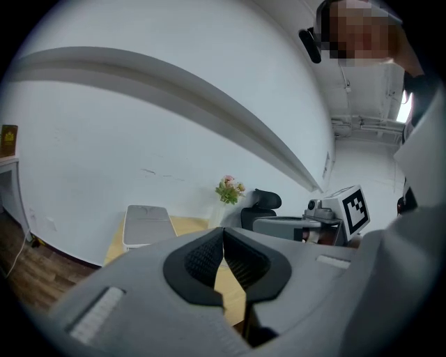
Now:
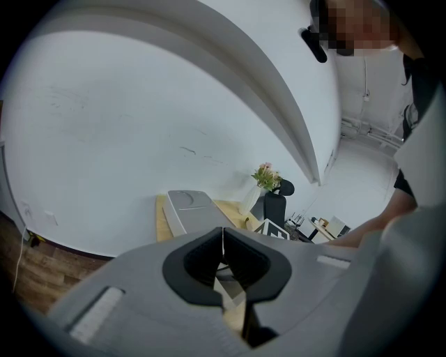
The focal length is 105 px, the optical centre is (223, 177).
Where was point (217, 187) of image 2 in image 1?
[183, 204]
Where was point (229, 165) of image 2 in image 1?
[192, 182]
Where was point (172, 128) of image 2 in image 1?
[134, 155]
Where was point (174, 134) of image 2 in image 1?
[136, 159]
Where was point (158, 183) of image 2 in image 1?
[128, 199]
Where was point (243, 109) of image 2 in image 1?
[197, 129]
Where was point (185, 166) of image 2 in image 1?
[147, 185]
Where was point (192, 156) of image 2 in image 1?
[153, 176]
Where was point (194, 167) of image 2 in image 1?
[156, 186]
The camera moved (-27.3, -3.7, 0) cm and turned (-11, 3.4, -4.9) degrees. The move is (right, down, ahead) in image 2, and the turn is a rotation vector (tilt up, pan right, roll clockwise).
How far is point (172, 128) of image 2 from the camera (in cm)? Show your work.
Same point in image 1: (134, 155)
Lens distortion: too large to triangulate
Depth ≈ 39.2 cm
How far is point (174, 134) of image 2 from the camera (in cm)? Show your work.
Same point in image 1: (136, 159)
Lens distortion: too large to triangulate
Depth ≈ 40.7 cm
